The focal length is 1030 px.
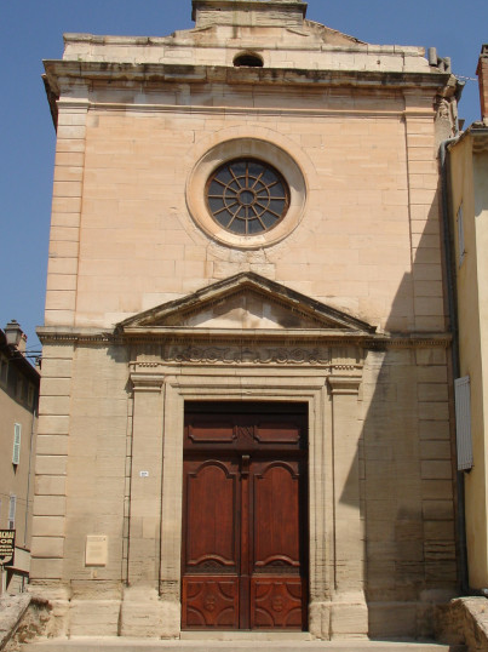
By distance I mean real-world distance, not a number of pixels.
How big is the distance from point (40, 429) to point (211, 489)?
8.11 feet

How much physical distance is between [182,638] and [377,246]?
616cm

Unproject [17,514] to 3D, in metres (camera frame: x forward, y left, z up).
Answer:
(34.64, 7.50, -6.24)

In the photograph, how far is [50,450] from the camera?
46.6 feet

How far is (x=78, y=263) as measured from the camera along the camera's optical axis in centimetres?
1497

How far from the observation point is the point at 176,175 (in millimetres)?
15426

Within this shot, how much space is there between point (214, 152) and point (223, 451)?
4.53 metres

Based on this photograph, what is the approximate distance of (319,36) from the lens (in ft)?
53.6

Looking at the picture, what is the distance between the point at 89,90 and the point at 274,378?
526 centimetres

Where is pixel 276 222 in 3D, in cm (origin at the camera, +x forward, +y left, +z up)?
(1552, -49, 156)

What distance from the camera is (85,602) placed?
45.1 ft

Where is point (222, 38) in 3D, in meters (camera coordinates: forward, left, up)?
(16.18, 0.34, 4.51)

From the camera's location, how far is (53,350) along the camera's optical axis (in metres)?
14.5

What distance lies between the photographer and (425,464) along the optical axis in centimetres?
1431

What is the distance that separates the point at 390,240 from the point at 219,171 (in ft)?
9.22

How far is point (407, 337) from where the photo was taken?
1473cm

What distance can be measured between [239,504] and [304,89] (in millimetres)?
6370

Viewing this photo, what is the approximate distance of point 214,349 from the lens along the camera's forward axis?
48.0 feet
